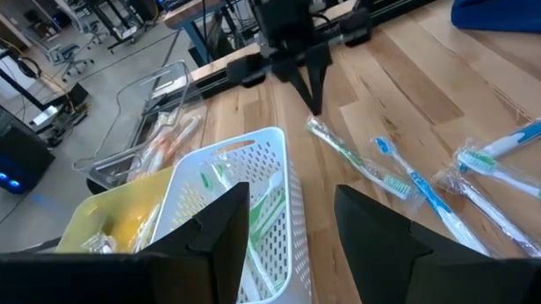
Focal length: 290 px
### From where this photo was taken, how far away is pixel column 61, row 141 (centimeters)?
about 336.1 cm

### Depth-wise, which is further back, pixel column 515, row 250 or pixel column 294, row 180?
pixel column 294, row 180

### How far are pixel column 430, row 106 and pixel column 294, row 180 from each other (centimeters)?
about 21.1 cm

### How far do you reckon pixel column 502, row 85 is from pixel column 61, row 129 (centimeters)?
about 422.3 cm

### Compared with pixel column 430, row 106, is pixel column 478, row 274 closer to the camera? Write 1 for yes and 0 for no.
1

